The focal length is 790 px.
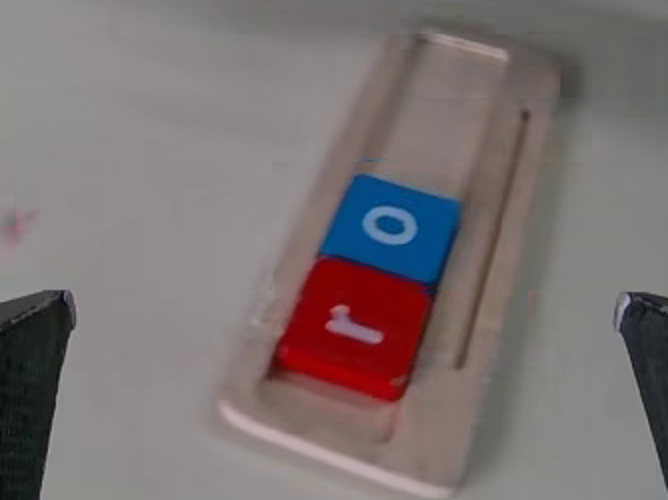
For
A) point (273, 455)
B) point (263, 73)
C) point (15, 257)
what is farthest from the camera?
point (263, 73)

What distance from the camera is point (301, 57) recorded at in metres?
0.266

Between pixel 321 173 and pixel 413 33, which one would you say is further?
pixel 413 33

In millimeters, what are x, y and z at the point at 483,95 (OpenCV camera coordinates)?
(47, -50, 259)

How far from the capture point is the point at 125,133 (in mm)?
235

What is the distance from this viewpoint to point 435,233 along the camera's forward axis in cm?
21.4

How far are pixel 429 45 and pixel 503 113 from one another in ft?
0.127

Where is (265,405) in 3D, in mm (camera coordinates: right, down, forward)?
(-16, 36, 182)

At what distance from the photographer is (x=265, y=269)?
20.8 centimetres

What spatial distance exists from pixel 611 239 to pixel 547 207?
0.064 ft

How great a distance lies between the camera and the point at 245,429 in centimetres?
17.9

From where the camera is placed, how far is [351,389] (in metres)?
0.187

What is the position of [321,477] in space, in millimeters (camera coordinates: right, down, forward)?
(-3, 51, 176)

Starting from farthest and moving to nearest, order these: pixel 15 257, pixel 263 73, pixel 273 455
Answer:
pixel 263 73 → pixel 15 257 → pixel 273 455

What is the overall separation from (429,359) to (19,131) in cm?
13.8

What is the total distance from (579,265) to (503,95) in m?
0.068

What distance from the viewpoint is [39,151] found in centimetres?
22.7

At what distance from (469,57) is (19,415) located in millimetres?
222

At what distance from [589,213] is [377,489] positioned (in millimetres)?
108

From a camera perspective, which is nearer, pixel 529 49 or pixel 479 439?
pixel 479 439

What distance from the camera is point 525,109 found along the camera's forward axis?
0.846 feet

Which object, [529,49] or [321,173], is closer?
[321,173]

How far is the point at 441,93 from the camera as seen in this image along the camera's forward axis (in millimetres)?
257
